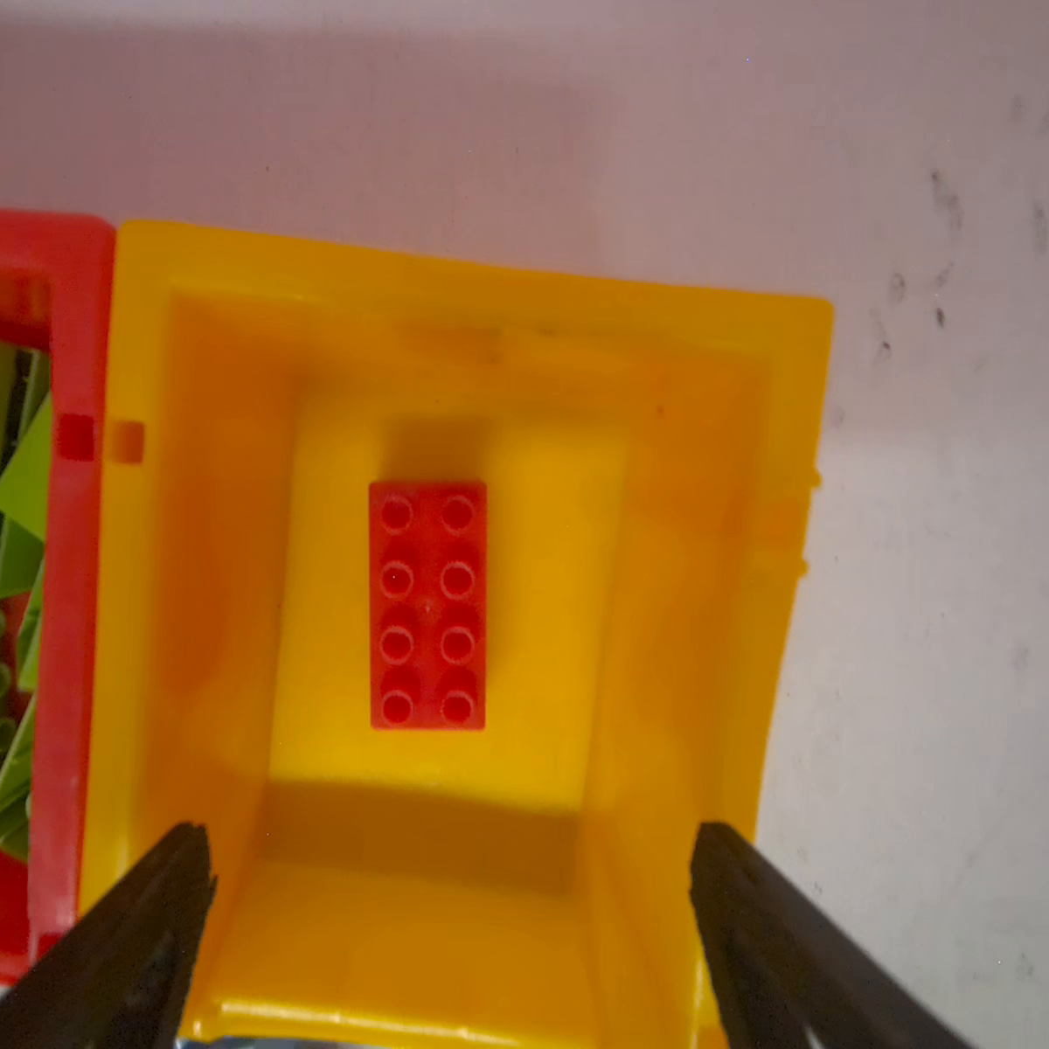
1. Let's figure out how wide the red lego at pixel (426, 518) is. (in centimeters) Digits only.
3.0
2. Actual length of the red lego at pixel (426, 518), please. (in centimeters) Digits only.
6.0
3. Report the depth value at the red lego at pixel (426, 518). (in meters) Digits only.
0.151
